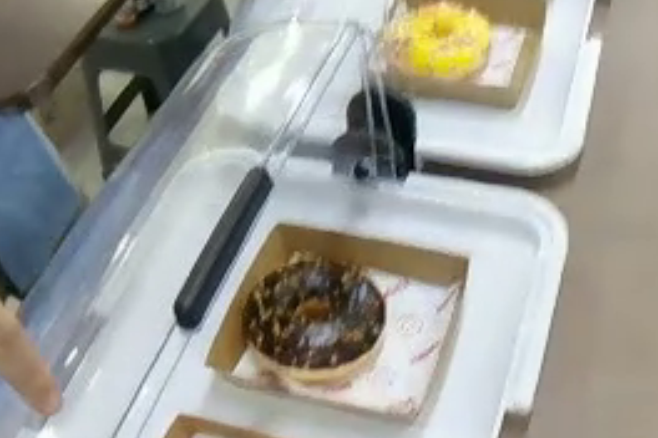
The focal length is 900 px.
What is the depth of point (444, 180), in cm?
66.2
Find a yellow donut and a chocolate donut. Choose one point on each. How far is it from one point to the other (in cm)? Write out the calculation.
Yellow donut: pixel (439, 41), depth ~ 77.0 cm
Chocolate donut: pixel (317, 314), depth ~ 57.5 cm
Gap across the image ~ 22.9 cm
Depth gap = 77.0 - 57.5 = 19.5 cm
Total distance = sqrt(gap across the image**2 + depth gap**2) = sqrt(22.9**2 + 19.5**2) = 30.1 cm
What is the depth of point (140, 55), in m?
1.698
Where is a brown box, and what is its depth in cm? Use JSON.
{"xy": [512, 8], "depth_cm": 83.7}
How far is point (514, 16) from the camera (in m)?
0.835
